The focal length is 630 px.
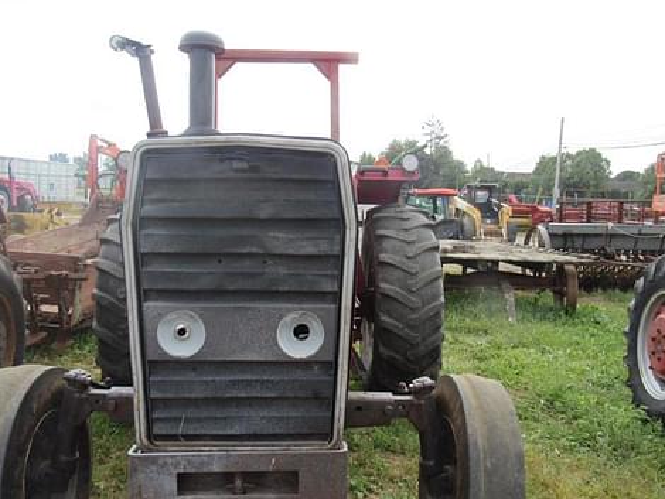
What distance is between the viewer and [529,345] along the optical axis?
20.9ft

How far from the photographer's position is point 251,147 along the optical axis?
7.06 feet

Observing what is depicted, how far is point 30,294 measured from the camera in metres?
5.11

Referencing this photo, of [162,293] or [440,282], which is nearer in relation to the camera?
[162,293]

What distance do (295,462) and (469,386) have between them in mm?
697

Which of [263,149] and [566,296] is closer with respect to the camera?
[263,149]

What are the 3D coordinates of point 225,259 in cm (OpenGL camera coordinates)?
(-38, -4, -224)

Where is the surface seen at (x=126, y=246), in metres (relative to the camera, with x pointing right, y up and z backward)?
(-0.71, 0.01, -2.21)

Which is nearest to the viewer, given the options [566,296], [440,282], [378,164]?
[440,282]

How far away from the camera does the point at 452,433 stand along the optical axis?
2407 millimetres

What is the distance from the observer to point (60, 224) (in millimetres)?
11467

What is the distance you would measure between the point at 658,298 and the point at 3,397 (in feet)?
13.6

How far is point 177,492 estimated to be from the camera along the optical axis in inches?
83.7

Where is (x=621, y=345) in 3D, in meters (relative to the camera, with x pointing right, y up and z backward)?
(3.00, -1.00, -6.41)

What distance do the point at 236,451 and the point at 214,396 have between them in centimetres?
23

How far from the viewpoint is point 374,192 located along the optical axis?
4048 millimetres

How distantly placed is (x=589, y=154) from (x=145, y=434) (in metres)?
61.6

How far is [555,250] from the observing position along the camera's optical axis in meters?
9.54

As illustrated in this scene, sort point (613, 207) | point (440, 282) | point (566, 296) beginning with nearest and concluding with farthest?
point (440, 282)
point (566, 296)
point (613, 207)

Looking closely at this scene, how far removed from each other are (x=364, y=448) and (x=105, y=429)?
5.08ft

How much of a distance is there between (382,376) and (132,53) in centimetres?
234

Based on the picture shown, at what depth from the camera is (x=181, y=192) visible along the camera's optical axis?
2.20m

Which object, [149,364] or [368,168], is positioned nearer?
[149,364]
